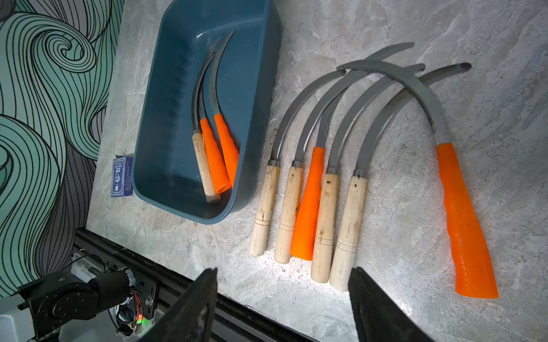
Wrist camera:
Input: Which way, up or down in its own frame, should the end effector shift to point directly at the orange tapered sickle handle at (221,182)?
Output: down
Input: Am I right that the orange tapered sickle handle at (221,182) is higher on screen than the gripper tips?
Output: yes
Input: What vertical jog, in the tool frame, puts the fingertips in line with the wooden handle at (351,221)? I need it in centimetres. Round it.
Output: 7 down
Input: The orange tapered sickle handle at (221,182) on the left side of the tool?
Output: yes
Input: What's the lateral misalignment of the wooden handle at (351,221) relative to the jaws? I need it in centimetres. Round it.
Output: 8 right
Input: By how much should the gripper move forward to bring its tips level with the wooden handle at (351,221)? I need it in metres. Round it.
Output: 0.12
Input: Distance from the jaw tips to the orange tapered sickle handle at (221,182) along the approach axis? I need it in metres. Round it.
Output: 0.21
